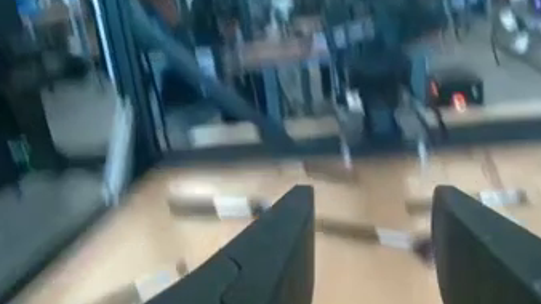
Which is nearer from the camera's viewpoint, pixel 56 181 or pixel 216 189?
pixel 216 189

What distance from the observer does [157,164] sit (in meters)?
0.81

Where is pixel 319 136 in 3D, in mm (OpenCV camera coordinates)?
(74, -23, 764)

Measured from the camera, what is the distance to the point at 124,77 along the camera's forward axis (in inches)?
29.60

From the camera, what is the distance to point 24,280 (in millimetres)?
540

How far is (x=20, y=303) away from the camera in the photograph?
50.7 centimetres

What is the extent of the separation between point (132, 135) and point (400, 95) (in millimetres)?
392

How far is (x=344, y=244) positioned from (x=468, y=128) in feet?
1.04

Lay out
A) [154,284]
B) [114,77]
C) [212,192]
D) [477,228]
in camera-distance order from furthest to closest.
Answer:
[114,77] > [212,192] > [154,284] > [477,228]

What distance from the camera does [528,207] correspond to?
507mm

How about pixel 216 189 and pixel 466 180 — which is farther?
pixel 216 189

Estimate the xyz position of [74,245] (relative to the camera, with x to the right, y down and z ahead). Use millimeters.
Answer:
(-216, 104, 603)

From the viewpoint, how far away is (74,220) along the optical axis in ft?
2.20

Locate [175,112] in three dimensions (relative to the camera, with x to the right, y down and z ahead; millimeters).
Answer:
(-142, -60, 807)

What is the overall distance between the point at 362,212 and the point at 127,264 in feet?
0.81

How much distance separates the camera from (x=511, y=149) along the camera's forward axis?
64.6cm

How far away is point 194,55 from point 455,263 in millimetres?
699

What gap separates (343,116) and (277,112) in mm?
101

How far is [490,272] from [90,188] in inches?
29.42

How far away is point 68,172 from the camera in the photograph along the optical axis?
85.4 cm

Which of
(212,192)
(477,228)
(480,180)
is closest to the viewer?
(477,228)

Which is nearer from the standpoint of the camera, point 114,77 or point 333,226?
point 333,226

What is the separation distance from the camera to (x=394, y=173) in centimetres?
63.8
